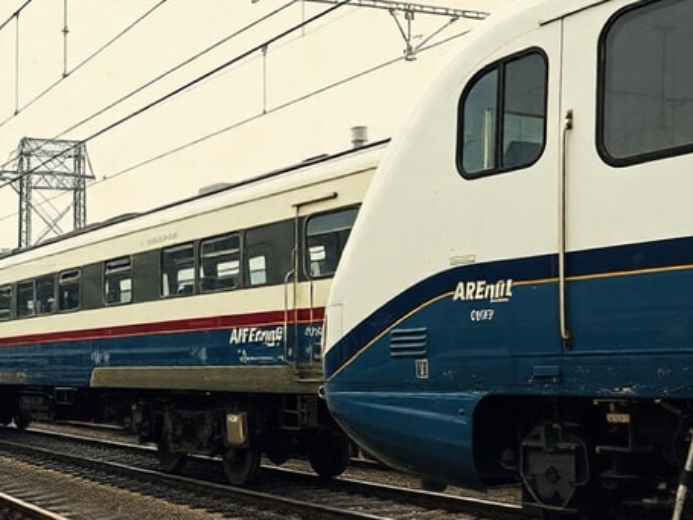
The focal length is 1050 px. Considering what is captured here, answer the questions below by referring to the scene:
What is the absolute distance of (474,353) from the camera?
17.9ft

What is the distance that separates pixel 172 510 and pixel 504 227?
6617 millimetres

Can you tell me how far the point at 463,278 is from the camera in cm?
554

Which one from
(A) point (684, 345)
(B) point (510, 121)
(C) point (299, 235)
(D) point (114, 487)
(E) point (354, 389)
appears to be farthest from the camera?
(D) point (114, 487)

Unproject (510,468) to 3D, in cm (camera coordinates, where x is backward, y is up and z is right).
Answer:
(-566, -112, 88)

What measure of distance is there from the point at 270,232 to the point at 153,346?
2.73 meters

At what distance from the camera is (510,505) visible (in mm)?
9631

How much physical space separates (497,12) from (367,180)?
379cm

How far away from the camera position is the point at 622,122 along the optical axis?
479 cm

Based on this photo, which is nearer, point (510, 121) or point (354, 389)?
point (510, 121)

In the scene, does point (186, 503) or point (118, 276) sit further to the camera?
point (118, 276)

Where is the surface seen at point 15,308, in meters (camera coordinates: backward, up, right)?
(-17.33, -0.81, -5.49)

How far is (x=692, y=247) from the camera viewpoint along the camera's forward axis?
14.2 feet

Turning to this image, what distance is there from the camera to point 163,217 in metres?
12.7

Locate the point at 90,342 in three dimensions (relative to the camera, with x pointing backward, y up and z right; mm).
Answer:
(-14202, -1118, -3479)

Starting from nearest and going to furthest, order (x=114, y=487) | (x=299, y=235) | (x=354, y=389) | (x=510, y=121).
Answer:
(x=510, y=121)
(x=354, y=389)
(x=299, y=235)
(x=114, y=487)

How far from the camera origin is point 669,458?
4877mm

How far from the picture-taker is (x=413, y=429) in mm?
5858

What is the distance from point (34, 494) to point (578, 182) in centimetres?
935

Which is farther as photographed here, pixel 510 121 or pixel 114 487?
pixel 114 487

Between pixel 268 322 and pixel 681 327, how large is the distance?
21.5ft

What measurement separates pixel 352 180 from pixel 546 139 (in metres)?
4.53

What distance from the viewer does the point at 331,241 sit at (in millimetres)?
9855
